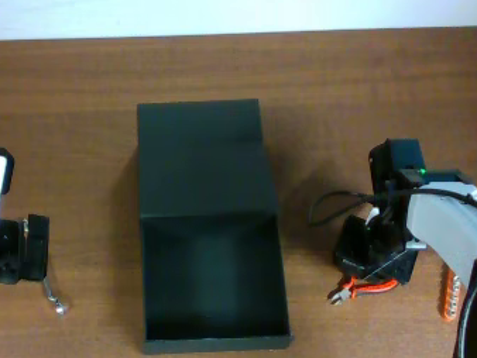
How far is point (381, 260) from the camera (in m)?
0.816
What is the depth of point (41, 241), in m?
0.636
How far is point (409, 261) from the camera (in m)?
0.850
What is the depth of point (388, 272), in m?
0.842
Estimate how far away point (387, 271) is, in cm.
84.3
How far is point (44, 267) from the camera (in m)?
0.642
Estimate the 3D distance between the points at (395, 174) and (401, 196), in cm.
3.1
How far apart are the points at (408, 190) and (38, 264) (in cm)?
39.0
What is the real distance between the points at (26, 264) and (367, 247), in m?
0.435
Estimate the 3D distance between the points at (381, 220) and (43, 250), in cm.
38.2
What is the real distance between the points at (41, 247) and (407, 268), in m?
0.488
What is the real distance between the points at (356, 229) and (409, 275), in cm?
9.1
